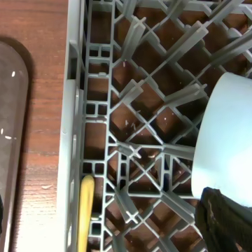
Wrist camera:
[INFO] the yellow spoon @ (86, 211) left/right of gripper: Left
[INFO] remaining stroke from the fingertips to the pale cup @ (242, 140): 6.7 centimetres
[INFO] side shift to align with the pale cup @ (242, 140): Right 10.1 centimetres
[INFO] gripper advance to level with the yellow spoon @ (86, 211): 10.8 centimetres
